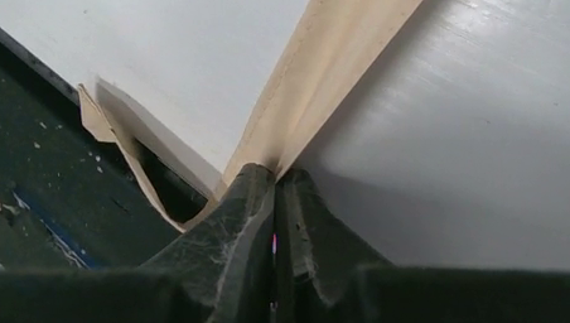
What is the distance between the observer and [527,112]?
107mm

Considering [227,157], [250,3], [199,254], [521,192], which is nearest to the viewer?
[199,254]

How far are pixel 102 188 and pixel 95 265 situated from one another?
1.77 inches

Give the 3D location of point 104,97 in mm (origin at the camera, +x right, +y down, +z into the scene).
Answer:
(-65, -23, 194)

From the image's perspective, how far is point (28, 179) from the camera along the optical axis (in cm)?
25.5

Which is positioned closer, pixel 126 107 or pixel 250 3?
pixel 250 3

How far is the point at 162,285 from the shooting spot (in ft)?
0.136

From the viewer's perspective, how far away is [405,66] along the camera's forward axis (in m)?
0.119

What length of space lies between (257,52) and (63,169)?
0.126 m

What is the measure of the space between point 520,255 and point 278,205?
2.16 inches

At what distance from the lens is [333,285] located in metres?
0.073

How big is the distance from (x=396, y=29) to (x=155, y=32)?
0.268ft

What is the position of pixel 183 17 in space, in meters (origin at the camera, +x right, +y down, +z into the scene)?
(-0.029, -0.042, 0.154)

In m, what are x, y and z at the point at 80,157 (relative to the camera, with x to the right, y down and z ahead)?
(-0.082, -0.002, 0.219)

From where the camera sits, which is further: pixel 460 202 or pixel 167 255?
pixel 460 202

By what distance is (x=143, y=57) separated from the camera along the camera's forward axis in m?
0.172

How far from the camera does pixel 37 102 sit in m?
0.223

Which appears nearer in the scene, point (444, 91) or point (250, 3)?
point (444, 91)

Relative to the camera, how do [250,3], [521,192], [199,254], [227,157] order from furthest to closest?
[227,157], [250,3], [521,192], [199,254]

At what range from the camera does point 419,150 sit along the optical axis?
12.6 centimetres

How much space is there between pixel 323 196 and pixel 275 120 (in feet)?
0.080

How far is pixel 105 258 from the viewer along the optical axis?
0.774 ft

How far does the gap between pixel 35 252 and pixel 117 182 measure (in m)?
0.099
